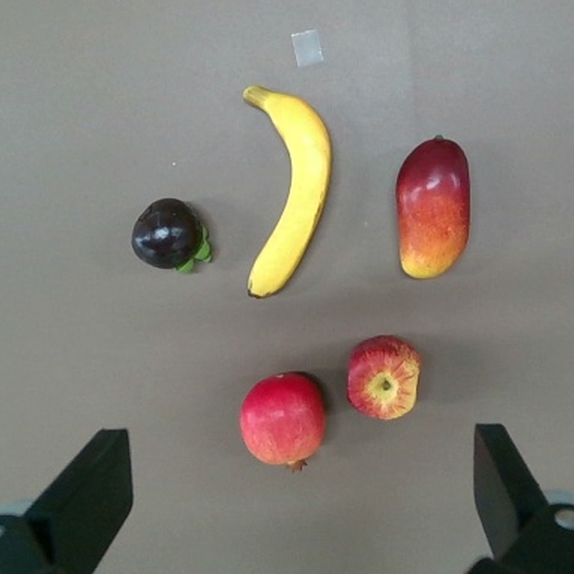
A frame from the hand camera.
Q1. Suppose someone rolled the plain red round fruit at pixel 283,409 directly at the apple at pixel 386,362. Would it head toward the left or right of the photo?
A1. Right

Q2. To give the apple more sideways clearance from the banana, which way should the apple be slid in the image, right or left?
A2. Right

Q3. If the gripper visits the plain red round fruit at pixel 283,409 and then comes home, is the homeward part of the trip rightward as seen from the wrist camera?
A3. Yes

